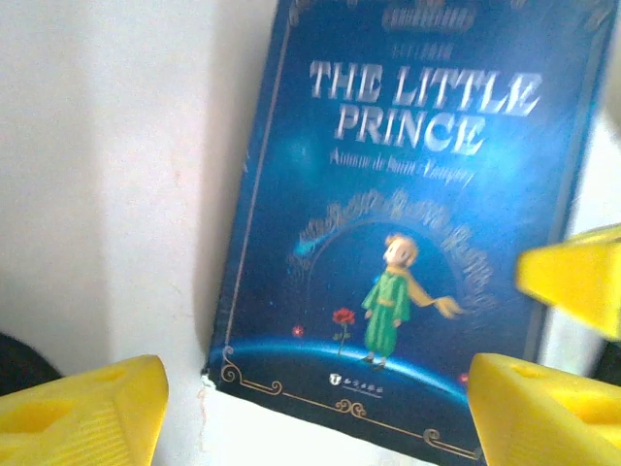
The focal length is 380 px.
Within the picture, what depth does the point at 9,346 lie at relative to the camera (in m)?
0.162

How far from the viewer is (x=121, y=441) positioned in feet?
0.245

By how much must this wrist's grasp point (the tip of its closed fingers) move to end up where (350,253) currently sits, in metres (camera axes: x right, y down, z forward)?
(0.016, -0.024, 0.079)

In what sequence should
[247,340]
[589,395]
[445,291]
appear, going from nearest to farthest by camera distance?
[589,395] < [445,291] < [247,340]

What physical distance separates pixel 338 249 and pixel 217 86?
11.6 centimetres

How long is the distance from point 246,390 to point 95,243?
0.337ft

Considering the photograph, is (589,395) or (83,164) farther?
(83,164)

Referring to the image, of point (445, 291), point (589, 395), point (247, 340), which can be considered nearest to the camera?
point (589, 395)

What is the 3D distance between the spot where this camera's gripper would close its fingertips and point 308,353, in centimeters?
8.8

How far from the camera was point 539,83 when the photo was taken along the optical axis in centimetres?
15.1

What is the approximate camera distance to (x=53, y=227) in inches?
6.92

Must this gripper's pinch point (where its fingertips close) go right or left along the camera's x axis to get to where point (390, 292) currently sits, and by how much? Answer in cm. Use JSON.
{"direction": "right", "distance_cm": 3.3}

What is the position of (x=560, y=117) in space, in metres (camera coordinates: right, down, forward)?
(0.098, -0.044, 0.149)

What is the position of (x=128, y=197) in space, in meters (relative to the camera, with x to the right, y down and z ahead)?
(-0.091, -0.017, 0.190)

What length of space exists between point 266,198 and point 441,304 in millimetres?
94

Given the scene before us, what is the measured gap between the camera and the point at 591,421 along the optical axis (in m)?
0.071

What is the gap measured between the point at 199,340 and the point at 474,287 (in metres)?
0.137

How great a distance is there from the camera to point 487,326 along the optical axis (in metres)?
0.155

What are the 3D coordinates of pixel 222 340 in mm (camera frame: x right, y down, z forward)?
(-45, 55, 193)

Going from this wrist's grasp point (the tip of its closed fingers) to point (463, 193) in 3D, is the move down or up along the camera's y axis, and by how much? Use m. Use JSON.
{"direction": "up", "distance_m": 0.050}

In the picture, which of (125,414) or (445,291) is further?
(445,291)

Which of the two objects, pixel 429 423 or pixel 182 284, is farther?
pixel 182 284

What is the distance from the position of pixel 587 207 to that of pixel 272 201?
0.318m

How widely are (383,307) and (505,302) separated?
4.9 cm

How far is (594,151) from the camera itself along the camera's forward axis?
0.359 metres

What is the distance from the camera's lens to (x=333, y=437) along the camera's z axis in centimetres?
22.7

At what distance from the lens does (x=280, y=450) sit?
21.3cm
